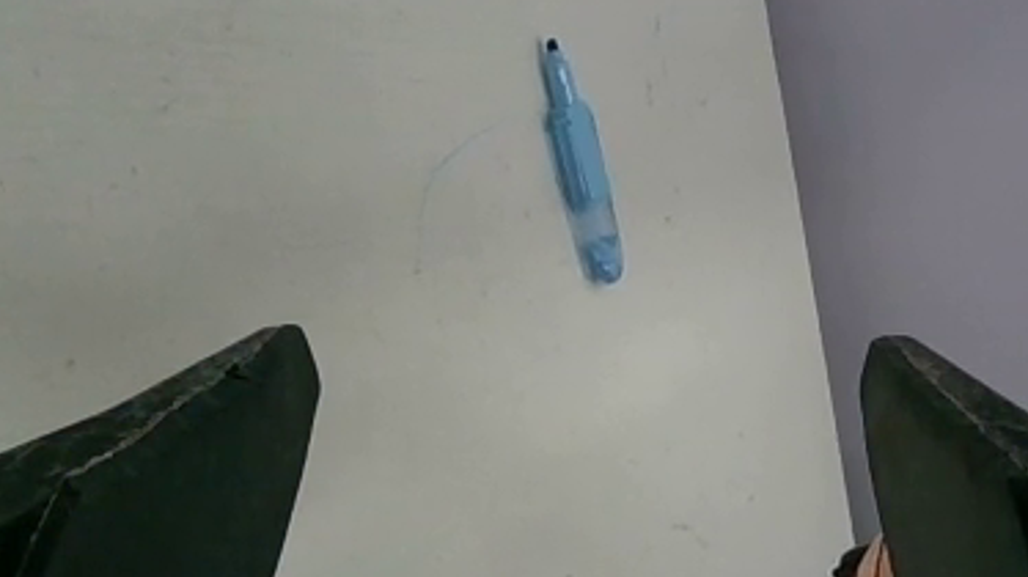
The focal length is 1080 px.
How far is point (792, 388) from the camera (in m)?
0.699
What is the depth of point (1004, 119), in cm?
73.2
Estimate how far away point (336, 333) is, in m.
0.372
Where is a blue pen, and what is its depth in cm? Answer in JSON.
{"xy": [573, 130], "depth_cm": 49.4}
